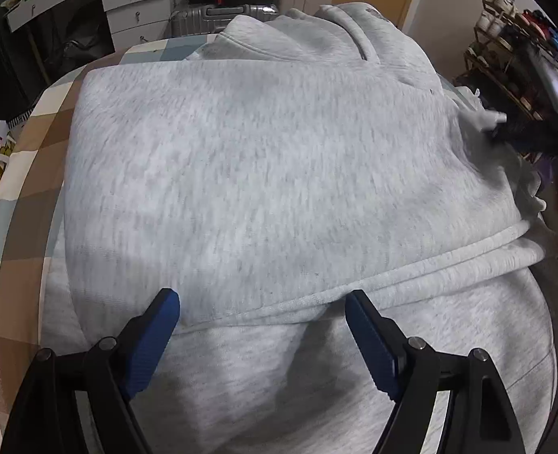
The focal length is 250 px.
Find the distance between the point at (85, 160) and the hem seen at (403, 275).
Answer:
About 7.0 inches.
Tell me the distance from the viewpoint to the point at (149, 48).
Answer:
Looks like 7.9 inches.
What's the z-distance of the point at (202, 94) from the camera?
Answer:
It's 5.2 inches away.
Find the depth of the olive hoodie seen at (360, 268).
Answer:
I can't spot any olive hoodie.
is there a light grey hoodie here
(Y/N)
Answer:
Y
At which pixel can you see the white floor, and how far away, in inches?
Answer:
This image doesn't seem to have a white floor in it.
